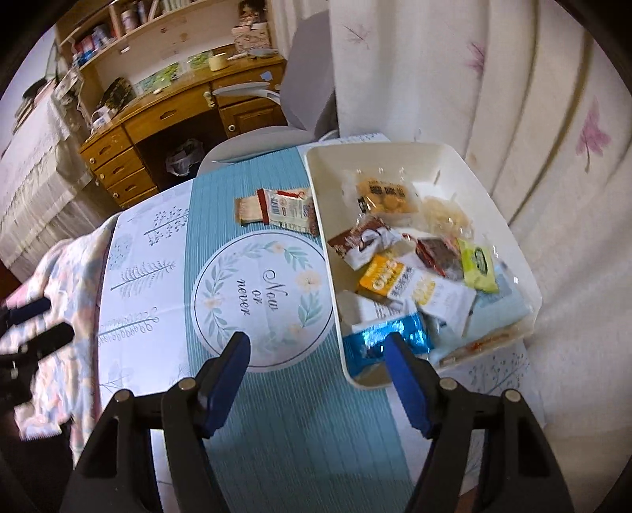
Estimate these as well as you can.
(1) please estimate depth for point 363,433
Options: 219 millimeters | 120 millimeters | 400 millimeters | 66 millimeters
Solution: 219 millimeters
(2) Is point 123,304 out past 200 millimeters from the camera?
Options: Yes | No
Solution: Yes
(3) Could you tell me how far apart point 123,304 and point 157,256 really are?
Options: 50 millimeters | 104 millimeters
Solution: 104 millimeters
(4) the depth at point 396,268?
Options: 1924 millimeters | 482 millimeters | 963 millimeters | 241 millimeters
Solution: 241 millimeters
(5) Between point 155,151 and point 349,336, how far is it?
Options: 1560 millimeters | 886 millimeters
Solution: 1560 millimeters
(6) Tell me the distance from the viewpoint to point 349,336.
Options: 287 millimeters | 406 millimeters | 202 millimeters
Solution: 202 millimeters
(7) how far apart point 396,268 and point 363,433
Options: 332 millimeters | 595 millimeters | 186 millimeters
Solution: 186 millimeters
